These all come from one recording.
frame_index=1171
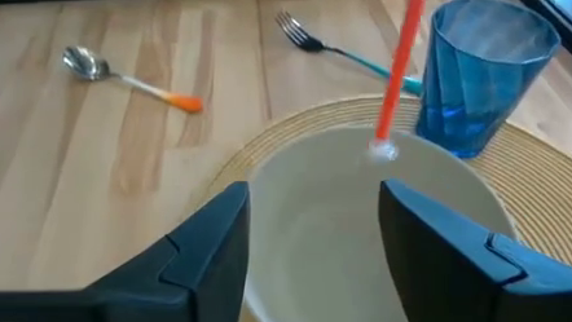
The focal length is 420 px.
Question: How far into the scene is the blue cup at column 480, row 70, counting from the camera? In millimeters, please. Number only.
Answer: 289

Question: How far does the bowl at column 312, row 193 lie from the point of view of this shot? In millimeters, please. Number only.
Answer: 321

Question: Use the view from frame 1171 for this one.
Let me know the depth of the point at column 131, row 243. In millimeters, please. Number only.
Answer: 319

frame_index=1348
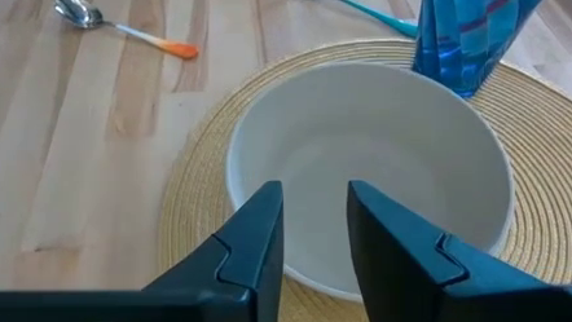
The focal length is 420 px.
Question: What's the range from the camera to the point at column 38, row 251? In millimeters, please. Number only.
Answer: 292

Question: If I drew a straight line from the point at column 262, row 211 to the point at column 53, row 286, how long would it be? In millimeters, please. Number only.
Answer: 251

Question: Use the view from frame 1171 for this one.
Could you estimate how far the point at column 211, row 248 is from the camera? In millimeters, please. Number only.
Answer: 71

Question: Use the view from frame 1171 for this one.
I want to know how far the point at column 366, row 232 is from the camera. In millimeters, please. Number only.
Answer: 319

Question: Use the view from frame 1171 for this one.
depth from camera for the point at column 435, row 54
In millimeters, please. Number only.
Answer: 313

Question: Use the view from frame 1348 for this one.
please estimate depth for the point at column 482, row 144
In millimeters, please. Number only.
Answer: 268

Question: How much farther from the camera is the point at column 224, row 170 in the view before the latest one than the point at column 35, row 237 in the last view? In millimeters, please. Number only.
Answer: 66

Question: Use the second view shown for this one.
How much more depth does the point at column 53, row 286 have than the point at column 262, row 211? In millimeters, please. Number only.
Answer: 191

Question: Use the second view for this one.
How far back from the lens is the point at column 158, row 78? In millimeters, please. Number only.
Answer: 389

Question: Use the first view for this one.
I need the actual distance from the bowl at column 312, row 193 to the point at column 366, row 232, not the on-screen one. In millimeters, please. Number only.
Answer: 50

